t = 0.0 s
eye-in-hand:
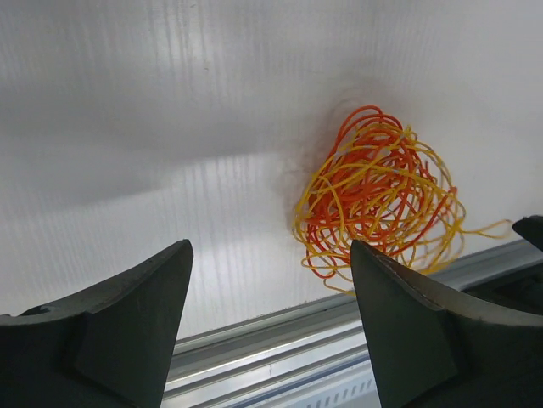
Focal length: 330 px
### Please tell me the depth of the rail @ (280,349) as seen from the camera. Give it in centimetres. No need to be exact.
28

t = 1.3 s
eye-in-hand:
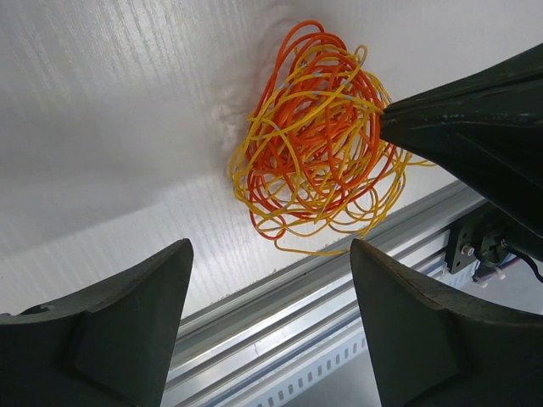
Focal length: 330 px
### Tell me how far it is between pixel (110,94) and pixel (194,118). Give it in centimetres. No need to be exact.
4

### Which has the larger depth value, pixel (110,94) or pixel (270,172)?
pixel (270,172)

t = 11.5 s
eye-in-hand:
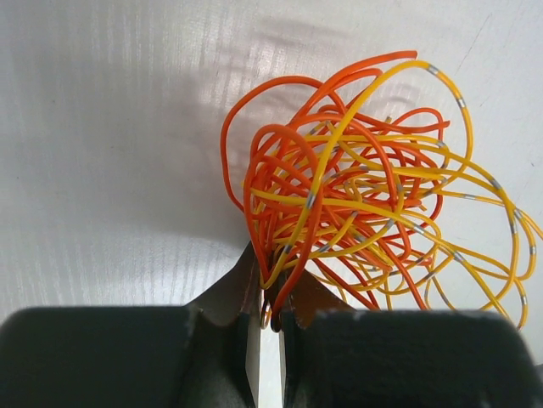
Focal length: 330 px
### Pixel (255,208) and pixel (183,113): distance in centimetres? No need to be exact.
4

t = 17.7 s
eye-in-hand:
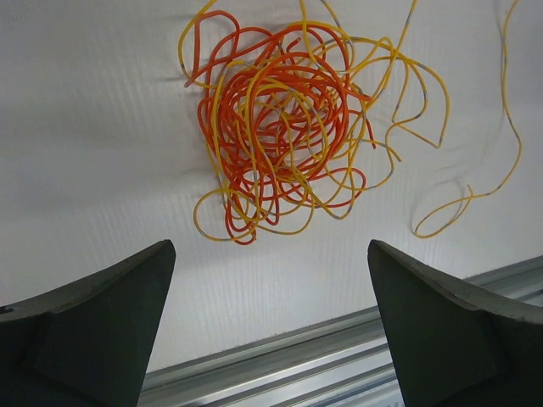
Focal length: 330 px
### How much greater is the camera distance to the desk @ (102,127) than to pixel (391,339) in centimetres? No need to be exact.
5

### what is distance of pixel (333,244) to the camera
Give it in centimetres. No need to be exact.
25

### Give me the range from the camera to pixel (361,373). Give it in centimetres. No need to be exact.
32

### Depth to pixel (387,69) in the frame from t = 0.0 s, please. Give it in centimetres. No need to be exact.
19

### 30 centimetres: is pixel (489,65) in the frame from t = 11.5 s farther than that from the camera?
no

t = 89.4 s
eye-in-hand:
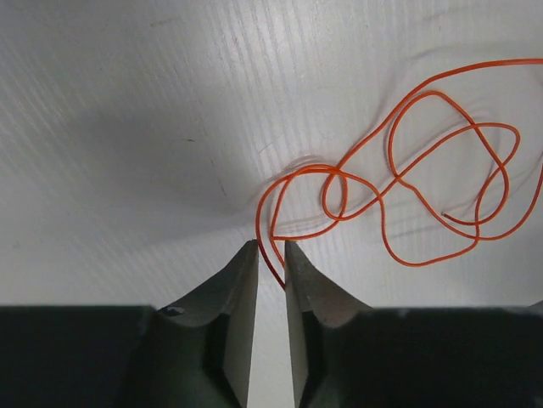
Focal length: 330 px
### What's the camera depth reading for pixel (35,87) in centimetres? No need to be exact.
11

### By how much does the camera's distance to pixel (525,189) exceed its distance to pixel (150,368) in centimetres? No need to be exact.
17

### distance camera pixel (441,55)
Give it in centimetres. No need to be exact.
15

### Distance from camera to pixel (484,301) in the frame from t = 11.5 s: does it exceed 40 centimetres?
no

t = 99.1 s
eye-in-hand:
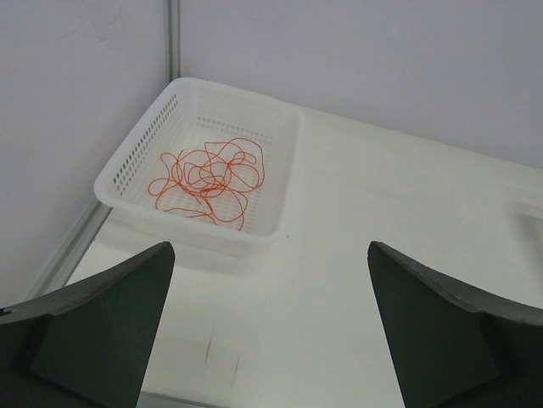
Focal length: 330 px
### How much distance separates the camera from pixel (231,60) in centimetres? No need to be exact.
80

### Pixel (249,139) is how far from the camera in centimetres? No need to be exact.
71

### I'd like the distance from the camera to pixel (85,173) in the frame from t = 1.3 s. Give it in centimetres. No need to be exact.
15

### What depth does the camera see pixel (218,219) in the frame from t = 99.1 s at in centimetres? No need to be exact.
56

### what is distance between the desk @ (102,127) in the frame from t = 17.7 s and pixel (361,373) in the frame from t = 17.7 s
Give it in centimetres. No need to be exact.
31

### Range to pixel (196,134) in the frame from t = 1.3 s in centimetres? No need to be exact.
17

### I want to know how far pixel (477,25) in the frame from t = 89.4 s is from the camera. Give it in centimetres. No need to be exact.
15

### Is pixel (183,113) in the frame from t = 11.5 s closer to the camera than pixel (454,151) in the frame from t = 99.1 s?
yes

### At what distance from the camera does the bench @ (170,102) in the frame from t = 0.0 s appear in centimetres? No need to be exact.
16

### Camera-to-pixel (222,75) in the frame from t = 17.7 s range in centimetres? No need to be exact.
18

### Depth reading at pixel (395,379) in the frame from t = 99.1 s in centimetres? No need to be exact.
45

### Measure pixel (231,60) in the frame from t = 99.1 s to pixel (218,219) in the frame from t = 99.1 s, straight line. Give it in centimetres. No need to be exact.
45

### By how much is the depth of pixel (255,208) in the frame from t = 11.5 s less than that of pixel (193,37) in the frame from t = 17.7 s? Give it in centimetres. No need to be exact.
5

